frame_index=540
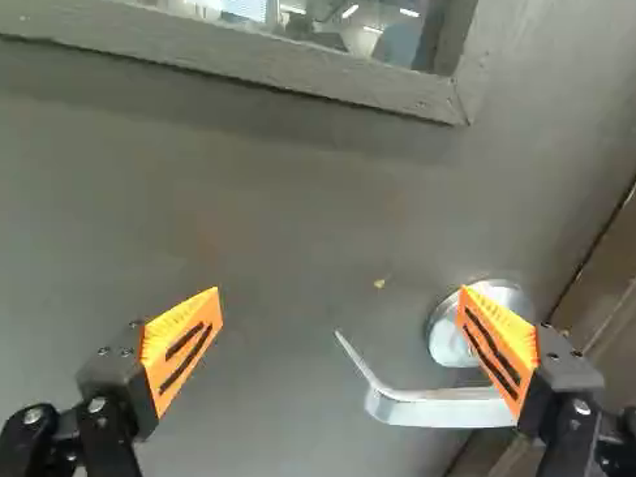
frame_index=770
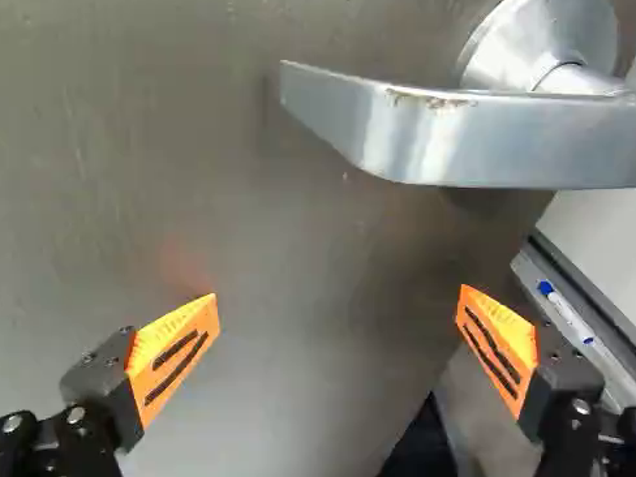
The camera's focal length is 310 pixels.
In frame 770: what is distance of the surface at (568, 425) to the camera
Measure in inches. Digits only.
3.7
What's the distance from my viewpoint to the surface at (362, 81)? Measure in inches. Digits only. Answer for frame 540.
5.8
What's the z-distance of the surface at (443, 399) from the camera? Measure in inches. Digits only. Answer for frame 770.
39.8
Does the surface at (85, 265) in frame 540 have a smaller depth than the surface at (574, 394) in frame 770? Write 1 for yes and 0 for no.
0
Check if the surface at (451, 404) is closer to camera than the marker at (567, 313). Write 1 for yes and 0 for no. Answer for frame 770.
0
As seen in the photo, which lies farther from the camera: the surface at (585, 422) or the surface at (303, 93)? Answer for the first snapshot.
surface at (303, 93)
